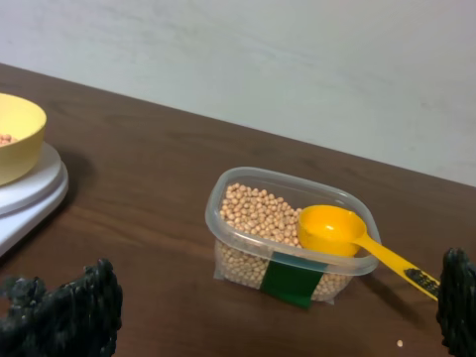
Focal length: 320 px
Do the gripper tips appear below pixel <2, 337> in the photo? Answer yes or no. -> no
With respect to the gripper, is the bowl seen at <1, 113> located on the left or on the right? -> left
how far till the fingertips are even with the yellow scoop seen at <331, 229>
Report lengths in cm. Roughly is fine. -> 20 cm
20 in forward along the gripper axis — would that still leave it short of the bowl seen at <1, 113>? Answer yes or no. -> no
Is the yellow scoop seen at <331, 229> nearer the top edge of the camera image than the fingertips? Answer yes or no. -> yes
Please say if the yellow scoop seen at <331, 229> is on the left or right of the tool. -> right
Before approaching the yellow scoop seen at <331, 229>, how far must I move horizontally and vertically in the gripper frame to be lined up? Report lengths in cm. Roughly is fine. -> right: 6 cm, then down: 11 cm
